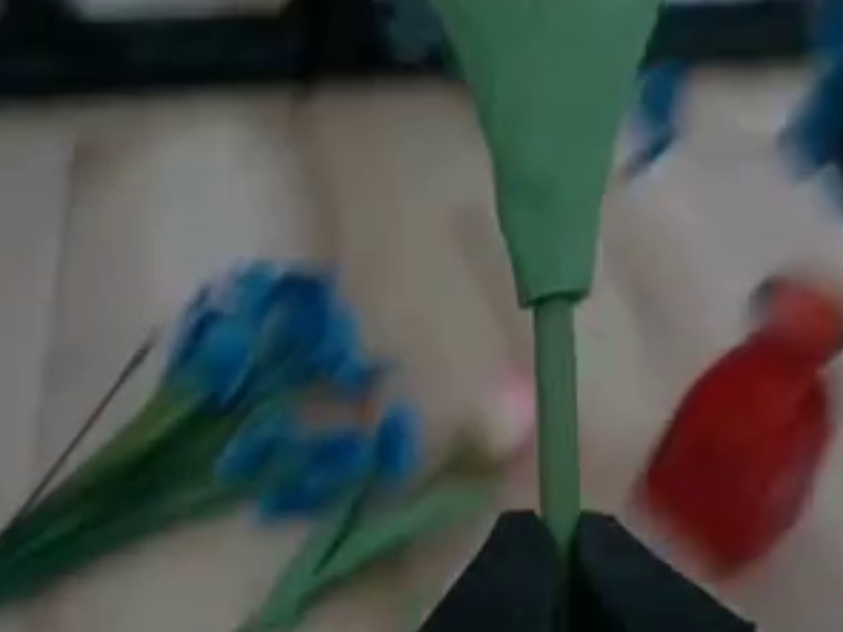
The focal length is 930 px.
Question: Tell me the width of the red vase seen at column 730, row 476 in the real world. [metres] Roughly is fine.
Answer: Around 0.05 m.

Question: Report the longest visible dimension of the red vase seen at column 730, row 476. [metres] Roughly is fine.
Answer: Around 0.11 m.

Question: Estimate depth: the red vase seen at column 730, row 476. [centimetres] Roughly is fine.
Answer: Around 33 cm.

